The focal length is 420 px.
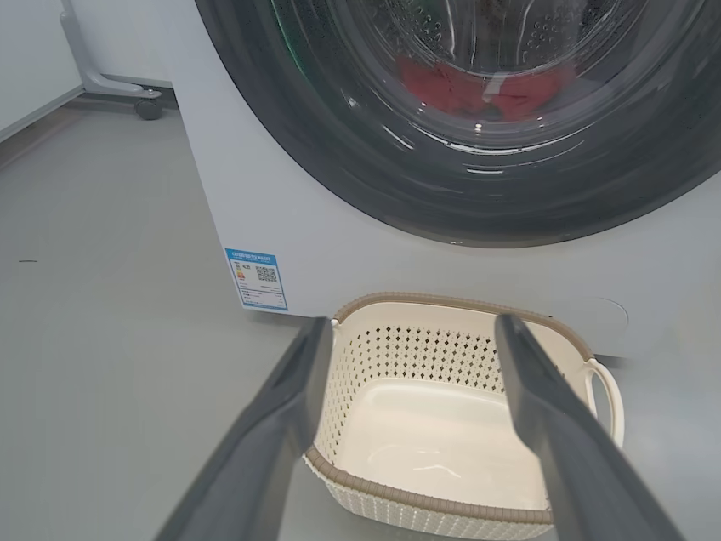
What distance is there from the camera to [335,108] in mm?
274

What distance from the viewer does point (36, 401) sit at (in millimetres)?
417

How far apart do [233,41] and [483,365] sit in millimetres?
342

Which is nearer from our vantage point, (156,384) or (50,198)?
(156,384)

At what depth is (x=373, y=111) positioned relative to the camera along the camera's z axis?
0.28 meters

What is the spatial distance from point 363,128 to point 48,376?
1.300 ft

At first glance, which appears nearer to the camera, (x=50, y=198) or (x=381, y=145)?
(x=381, y=145)

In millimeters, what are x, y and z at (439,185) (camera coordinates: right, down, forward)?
(59, -63, 301)

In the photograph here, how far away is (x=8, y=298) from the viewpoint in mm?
488

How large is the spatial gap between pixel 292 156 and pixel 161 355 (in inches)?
11.33

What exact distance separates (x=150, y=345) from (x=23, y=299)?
0.523 ft

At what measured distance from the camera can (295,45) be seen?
24.8cm

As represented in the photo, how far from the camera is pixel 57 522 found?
0.35 meters

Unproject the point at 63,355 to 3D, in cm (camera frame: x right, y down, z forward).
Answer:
(-29.9, 8.6, 45.0)

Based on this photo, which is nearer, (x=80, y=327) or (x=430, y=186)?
(x=430, y=186)

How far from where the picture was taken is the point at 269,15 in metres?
0.23

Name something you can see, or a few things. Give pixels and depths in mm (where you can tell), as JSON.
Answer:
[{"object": "red clothes", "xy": [487, 93]}, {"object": "blue label", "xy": [255, 278]}, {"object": "basket", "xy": [457, 488]}, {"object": "washing machine door", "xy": [304, 128], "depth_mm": 275}]

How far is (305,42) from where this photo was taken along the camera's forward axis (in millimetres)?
250
